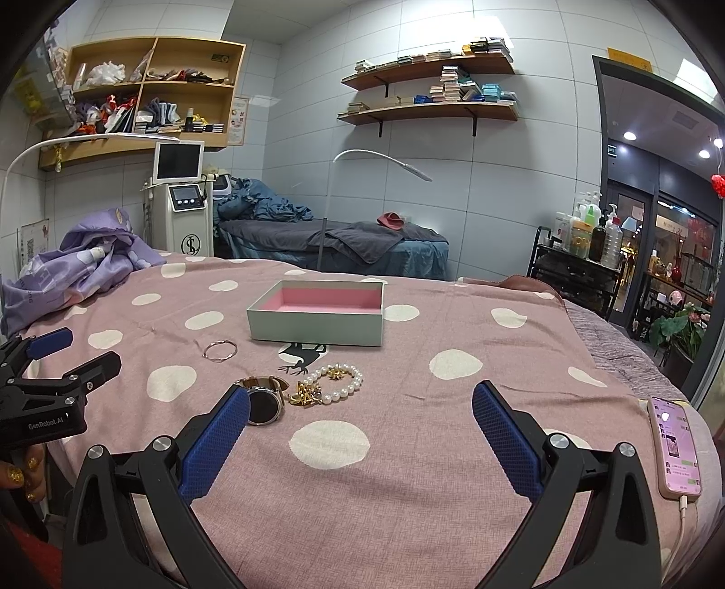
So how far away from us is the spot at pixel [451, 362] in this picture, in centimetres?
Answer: 32.8 centimetres.
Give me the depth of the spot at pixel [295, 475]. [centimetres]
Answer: 16.9 centimetres.
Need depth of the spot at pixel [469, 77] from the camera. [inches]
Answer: 41.8 inches.
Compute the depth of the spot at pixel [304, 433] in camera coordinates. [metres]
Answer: 0.216 metres.
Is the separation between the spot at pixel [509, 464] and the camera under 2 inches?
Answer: No.
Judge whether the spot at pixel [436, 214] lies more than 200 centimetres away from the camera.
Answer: No.
